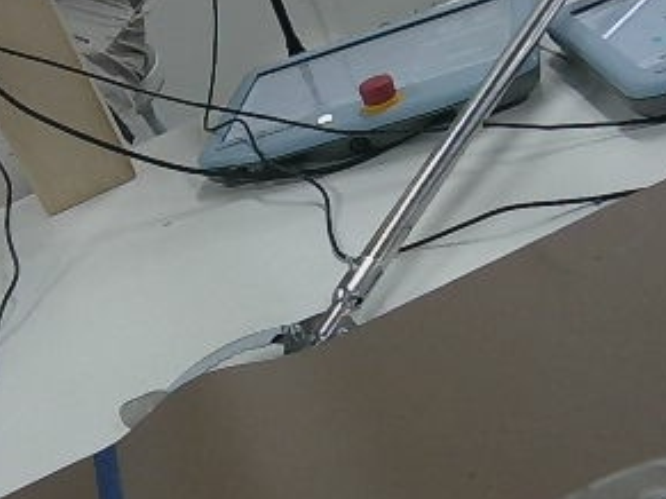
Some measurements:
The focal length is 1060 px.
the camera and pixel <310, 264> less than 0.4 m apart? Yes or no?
No.
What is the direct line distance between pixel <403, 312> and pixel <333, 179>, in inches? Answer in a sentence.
The estimated distance from pixel <333, 179> to pixel <403, 312> is 16 in.
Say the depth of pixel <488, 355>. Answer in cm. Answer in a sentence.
From where the picture was taken, pixel <488, 355> is about 40 cm away.
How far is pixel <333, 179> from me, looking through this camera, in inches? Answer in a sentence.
Relative to the camera, pixel <333, 179> sits at a depth of 33 in.
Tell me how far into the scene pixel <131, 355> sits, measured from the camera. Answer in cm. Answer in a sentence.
The distance between the lens and pixel <131, 355> is 72 cm.
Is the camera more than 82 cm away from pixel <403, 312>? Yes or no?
No.
